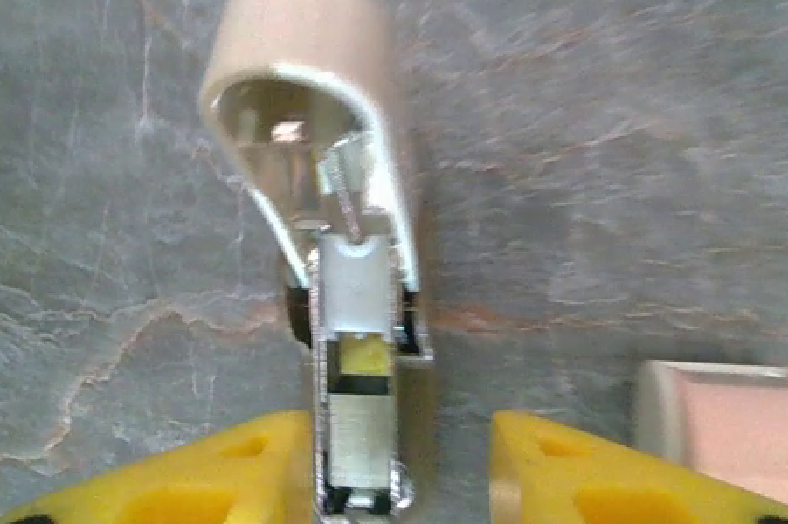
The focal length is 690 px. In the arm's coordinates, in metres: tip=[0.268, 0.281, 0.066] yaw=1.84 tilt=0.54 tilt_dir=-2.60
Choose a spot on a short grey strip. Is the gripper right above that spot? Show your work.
Short grey strip: pixel (360, 418)
Spot straight below the gripper: (439, 375)
Offset right in the picture ≈ -0.013 m
Offset up in the picture ≈ -0.006 m
Picture right, in the arm's axes = (cos(yaw), sin(yaw)) = (cos(1.84), sin(1.84)) = (-0.266, 0.964)
Picture up, in the arm's axes = (-sin(yaw), cos(yaw)) = (-0.964, -0.266)
Move = offset right × picture right + offset up × picture up = -0.013 × (-0.266, 0.964) + (-0.006) × (-0.964, -0.266) = (0.009, -0.011) m
Target = tip + move = (0.268, 0.281) + (0.009, -0.011) = (0.277, 0.270) m
Distance to move = √(0.009² + (-0.011)²) = 0.014 m
Lined up (within 0.02 m)? 0.014 < 0.02, so yes
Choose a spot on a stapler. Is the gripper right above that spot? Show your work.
Stapler: pixel (304, 53)
Spot straight below the gripper: (439, 375)
Offset right in the picture ≈ -0.007 m
Offset up in the picture ≈ 0.049 m
Picture right, in the arm's axes = (cos(yaw), sin(yaw)) = (cos(1.84), sin(1.84)) = (-0.266, 0.964)
Picture up, in the arm's axes = (-sin(yaw), cos(yaw)) = (-0.964, -0.266)
Move = offset right × picture right + offset up × picture up = -0.007 × (-0.266, 0.964) + 0.049 × (-0.964, -0.266) = (-0.045, -0.020) m
Target = tip + move = (0.268, 0.281) + (-0.045, -0.020) = (0.223, 0.261) m
Distance to move = √((-0.045)² + (-0.020)²) = 0.049 m
Lined up (within 0.02 m)? 0.049 ≥ 0.02, so no
